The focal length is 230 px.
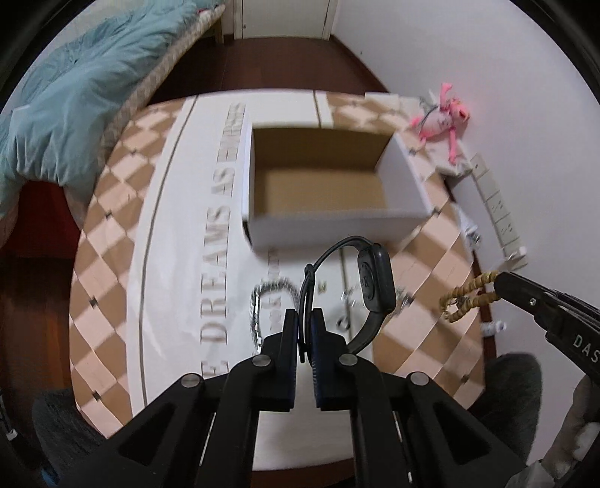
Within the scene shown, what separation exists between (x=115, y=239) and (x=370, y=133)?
0.35 m

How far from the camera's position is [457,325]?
0.782 feet

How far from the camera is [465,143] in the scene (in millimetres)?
655

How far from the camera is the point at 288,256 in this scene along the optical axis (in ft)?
0.81

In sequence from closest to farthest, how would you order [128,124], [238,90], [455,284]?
[455,284] → [128,124] → [238,90]

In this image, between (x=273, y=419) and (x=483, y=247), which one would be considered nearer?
(x=273, y=419)

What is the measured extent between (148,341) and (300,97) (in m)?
0.44

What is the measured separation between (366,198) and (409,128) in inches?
8.93

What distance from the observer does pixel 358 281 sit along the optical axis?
24.5cm

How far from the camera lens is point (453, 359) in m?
0.22

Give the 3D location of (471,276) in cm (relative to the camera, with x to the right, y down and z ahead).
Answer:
(24.5, 3.1, 26.5)

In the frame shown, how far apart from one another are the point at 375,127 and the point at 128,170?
41.8cm

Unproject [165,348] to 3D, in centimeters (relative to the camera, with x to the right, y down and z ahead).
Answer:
(-14.0, 9.7, 19.5)

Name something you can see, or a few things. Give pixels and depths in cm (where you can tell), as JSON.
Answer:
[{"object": "silver chain", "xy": [269, 293]}, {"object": "table", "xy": [112, 263], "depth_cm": 21.5}, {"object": "black watch", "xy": [372, 278]}, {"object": "open cardboard box", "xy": [337, 222], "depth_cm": 19.9}]

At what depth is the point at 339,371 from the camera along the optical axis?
71 mm

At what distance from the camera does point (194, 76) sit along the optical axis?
3.525ft

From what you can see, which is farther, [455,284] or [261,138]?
[455,284]

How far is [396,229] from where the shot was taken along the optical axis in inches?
8.98
